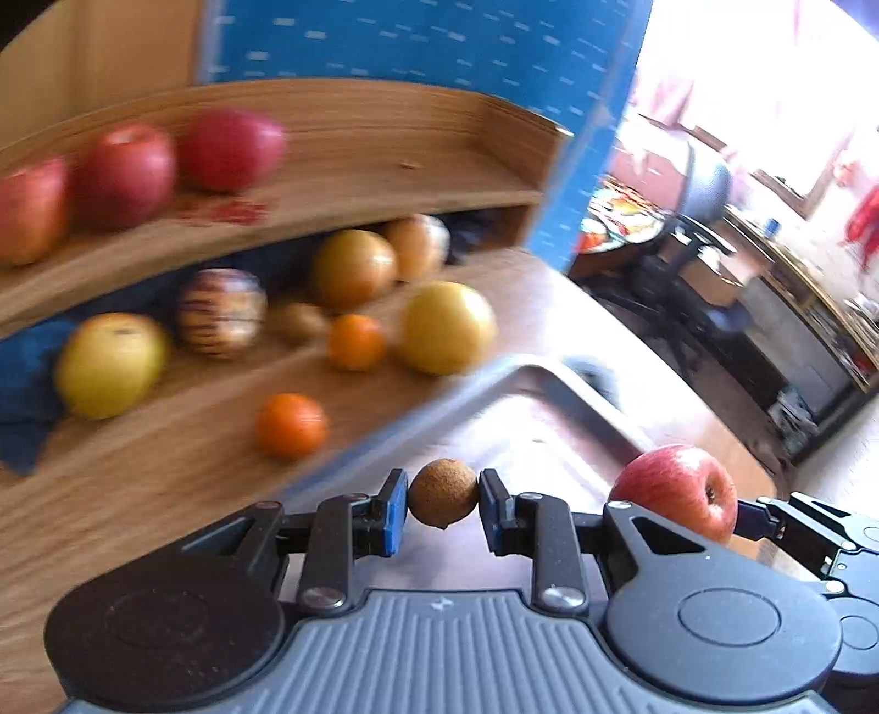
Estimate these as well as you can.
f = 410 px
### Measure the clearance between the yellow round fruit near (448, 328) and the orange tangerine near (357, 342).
0.9 cm

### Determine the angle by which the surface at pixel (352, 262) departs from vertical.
59°

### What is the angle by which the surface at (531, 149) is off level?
90°

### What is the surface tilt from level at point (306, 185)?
4°

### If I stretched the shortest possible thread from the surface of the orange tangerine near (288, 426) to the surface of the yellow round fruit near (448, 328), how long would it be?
6.6 cm

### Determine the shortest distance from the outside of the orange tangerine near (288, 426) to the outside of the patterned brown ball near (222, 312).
4.6 cm

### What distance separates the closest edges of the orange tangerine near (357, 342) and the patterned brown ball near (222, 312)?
4.2 cm

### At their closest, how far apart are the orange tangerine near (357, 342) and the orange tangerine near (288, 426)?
4.3 cm

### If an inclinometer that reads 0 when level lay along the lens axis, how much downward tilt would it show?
43°

